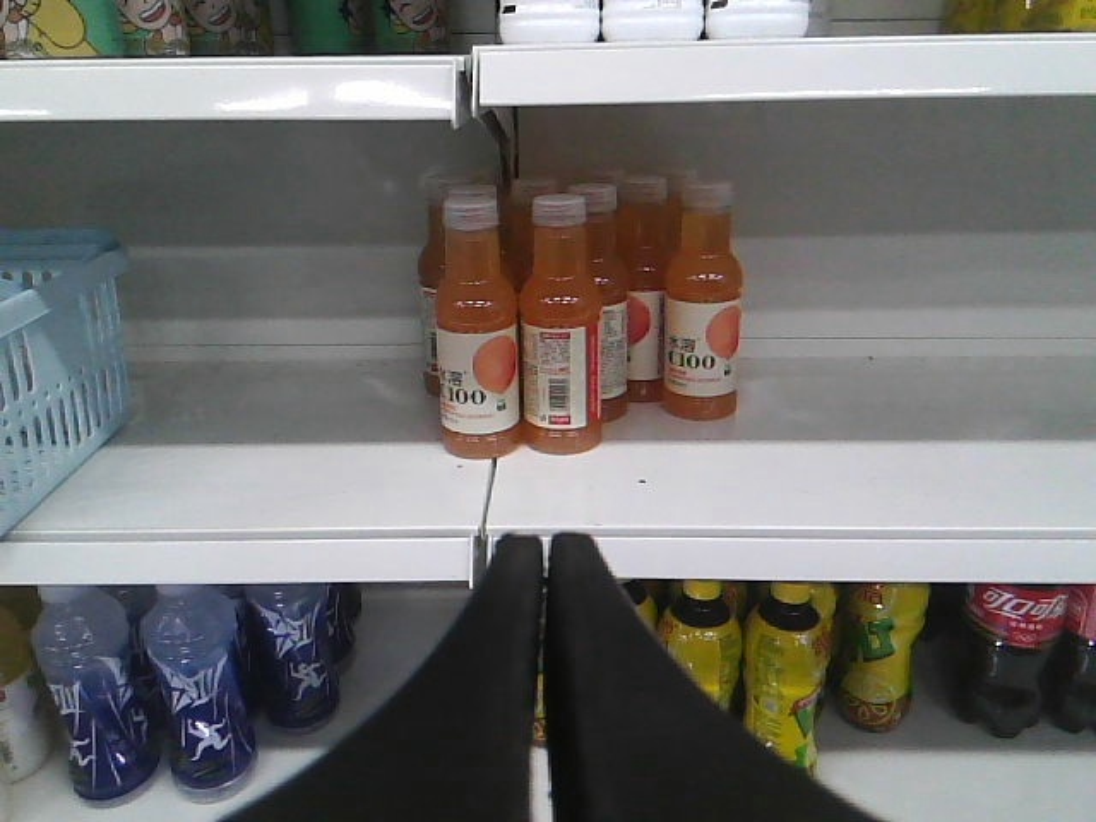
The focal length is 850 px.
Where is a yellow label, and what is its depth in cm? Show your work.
Position in the image: (785, 660)
Endpoints: (746, 687), (819, 694)
Size in pixels = √((819 − 746)² + (694 − 687)²) = 73 px
Actual size ≈ 5.6 cm
Depth = focal length × actual size ÷ size in pixels = 850 × 5.6 ÷ 73 = 65.2 cm
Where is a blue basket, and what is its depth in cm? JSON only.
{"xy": [62, 360], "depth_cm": 61.7}
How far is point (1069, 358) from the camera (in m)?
0.84
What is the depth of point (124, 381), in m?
0.72
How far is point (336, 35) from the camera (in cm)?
72.1
